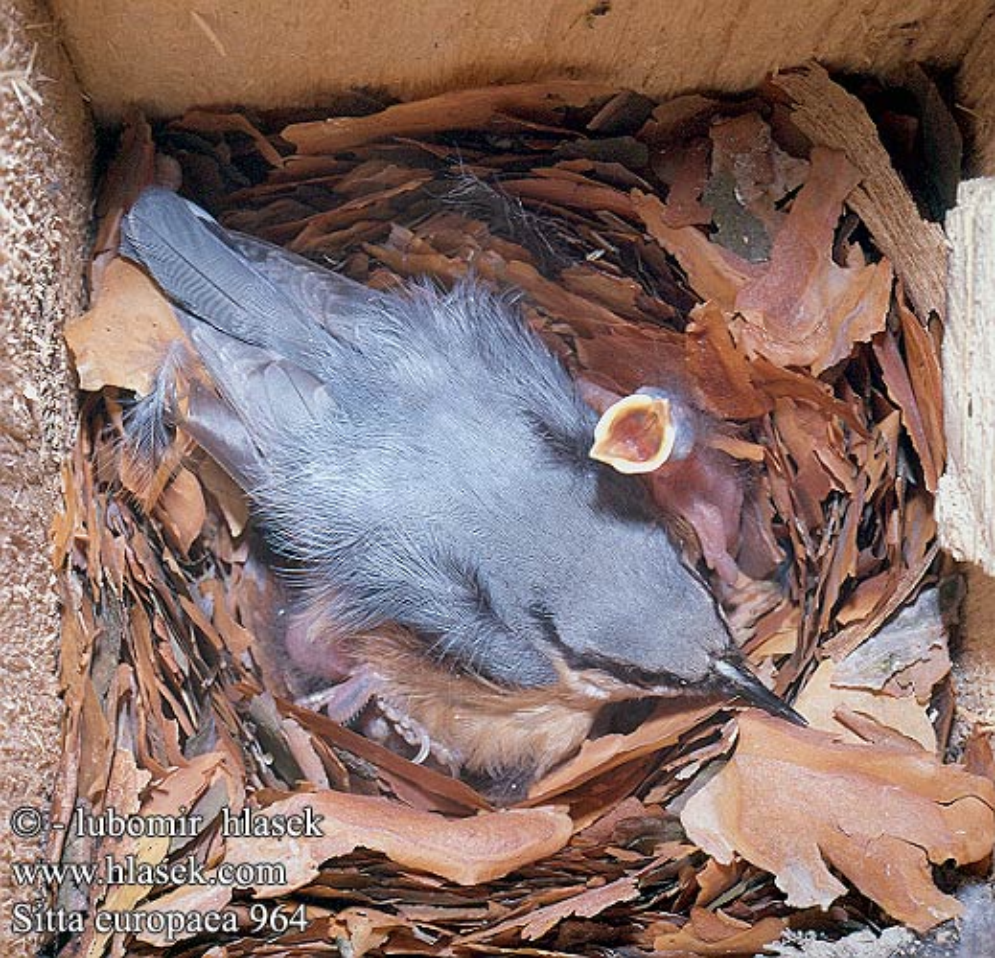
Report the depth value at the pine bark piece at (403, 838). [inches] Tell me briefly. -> The camera is separated from the pine bark piece at (403, 838) by 12.3 inches.
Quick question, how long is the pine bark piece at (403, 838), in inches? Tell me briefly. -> The maximum extent of the pine bark piece at (403, 838) is roughly 2.1 inches.
